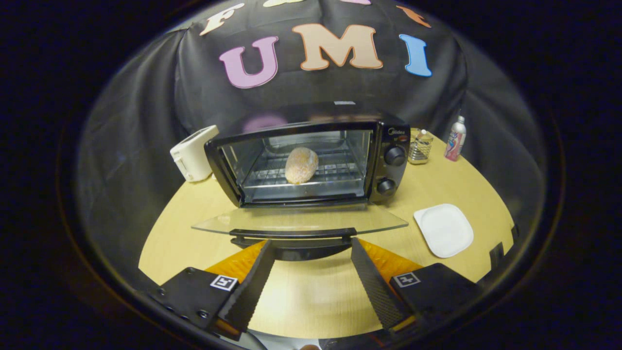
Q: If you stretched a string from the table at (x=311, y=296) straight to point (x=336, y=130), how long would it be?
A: About 30.2 cm.
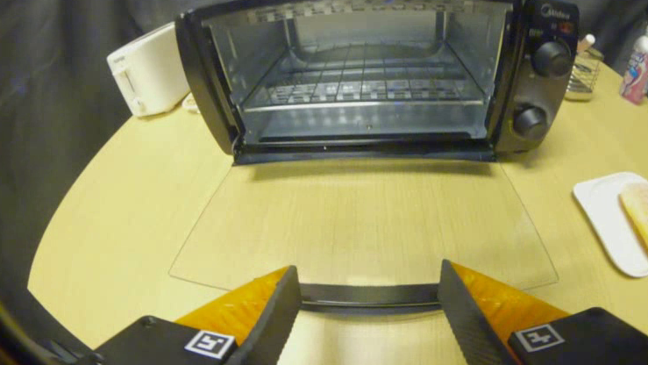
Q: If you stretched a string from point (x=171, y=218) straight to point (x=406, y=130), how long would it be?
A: About 29.6 cm.
